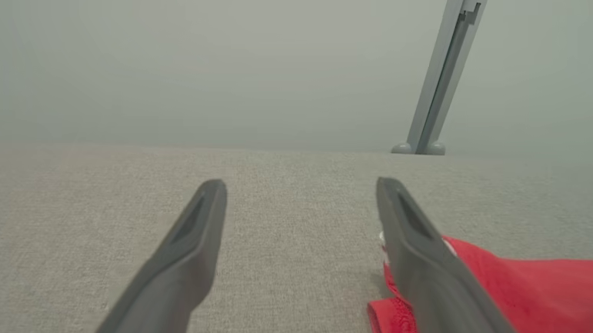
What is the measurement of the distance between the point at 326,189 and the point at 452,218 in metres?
0.106

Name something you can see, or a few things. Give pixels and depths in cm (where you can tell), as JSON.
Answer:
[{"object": "garment", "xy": [584, 331]}, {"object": "grey post", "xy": [458, 15], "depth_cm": 62.1}]

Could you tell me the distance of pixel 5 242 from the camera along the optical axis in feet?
0.782

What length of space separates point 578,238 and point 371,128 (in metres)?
0.430

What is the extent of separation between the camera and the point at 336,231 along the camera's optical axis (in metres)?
0.277

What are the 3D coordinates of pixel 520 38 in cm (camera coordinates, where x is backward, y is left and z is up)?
(-65.5, -40.5, 23.1)

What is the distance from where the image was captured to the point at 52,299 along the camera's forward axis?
205mm

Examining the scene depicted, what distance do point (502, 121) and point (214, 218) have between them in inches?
31.03

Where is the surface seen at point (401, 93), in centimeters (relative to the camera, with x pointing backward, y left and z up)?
(-67.2, -19.1, 13.3)

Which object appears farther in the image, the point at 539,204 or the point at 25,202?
the point at 539,204

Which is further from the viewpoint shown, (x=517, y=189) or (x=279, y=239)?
(x=517, y=189)

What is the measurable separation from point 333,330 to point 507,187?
10.04 inches

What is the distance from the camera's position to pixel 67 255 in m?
0.233

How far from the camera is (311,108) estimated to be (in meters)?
0.662

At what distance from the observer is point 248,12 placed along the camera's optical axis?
1.862 feet

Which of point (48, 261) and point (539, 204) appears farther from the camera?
point (539, 204)

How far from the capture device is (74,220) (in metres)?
0.262

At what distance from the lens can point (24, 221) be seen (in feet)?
0.844
